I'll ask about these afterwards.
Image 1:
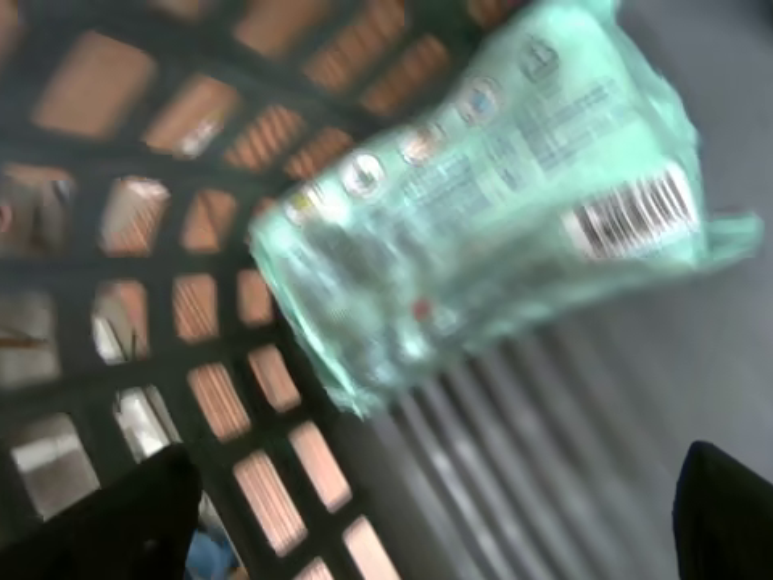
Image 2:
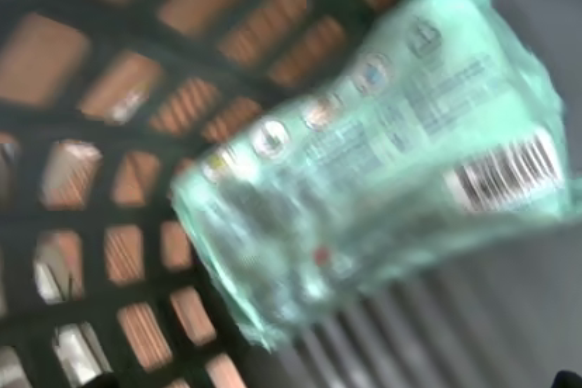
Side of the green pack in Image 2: right.
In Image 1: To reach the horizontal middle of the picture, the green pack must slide left.
